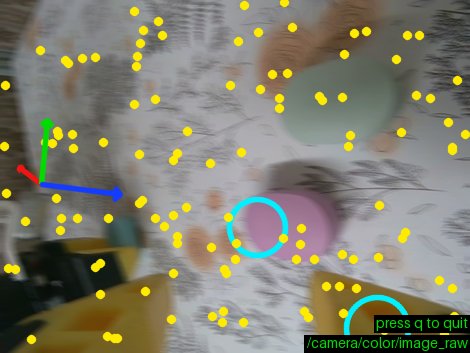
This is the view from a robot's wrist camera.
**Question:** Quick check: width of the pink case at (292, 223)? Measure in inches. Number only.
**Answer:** 1.6

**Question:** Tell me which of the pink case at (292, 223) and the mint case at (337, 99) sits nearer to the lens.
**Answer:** mint case

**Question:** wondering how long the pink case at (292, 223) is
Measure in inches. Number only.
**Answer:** 2.3

